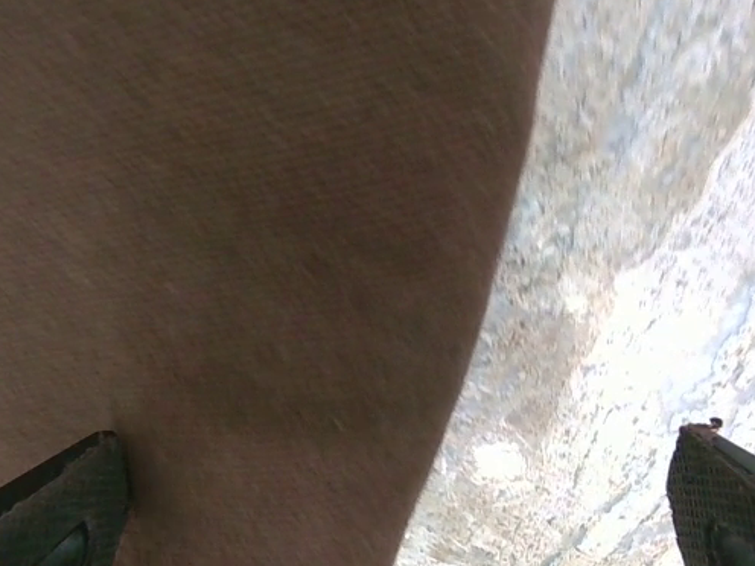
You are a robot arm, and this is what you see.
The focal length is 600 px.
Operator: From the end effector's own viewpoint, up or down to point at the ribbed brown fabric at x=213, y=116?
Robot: up
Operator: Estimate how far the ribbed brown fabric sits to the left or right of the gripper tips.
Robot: left by 1.2 inches
